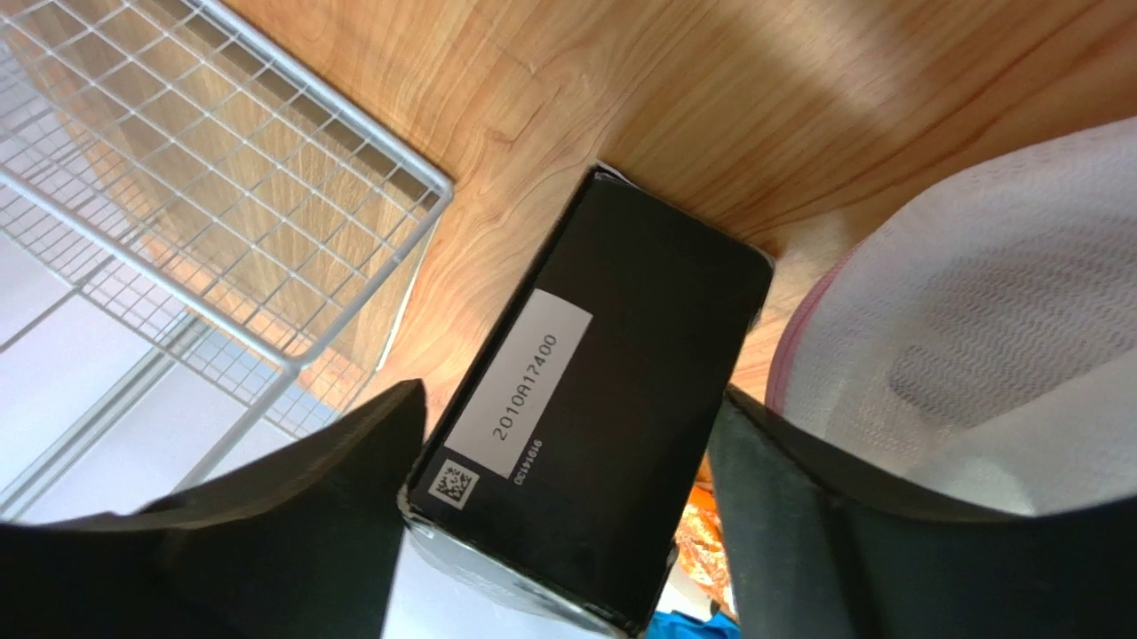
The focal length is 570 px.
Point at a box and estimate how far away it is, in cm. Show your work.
Position in the image: (600, 386)
Edges: (485, 341), (699, 460)
Size in the image = sqrt((699 - 485)**2 + (460 - 341)**2) = 245 px
Real size ~ 5.2 cm
Depth = focal length * real size / size in the image = 570 * 5.2 / 245 = 12.1 cm
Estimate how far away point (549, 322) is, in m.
0.128
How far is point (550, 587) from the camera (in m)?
0.107
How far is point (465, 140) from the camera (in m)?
0.176
